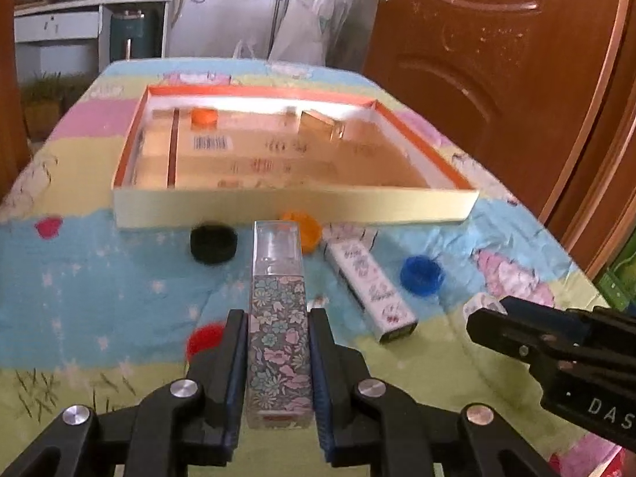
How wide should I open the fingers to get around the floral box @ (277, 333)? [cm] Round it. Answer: Around 2 centimeters.
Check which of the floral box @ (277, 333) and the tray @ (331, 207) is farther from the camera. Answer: The tray.
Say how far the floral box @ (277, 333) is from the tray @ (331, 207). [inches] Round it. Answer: Around 6 inches.
